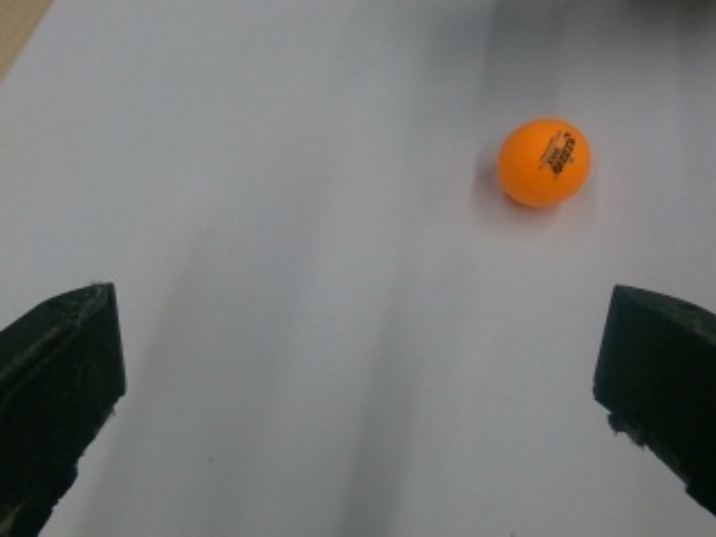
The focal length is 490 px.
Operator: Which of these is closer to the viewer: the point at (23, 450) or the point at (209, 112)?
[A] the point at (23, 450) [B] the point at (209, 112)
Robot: A
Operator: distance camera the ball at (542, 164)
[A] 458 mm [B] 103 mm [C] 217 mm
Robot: C
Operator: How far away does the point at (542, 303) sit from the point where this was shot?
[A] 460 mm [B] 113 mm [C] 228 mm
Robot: C
